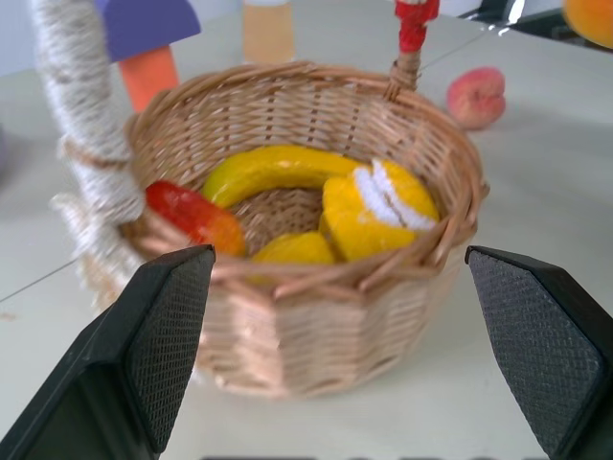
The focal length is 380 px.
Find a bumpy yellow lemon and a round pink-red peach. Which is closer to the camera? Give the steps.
Bumpy yellow lemon: pixel (296, 249), depth ≈ 21.9 cm
Round pink-red peach: pixel (477, 95), depth ≈ 37.4 cm
Depths: 21.9 < 37.4
Answer: bumpy yellow lemon
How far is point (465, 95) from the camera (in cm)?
37.6
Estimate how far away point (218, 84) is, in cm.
24.9
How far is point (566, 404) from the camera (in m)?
0.065
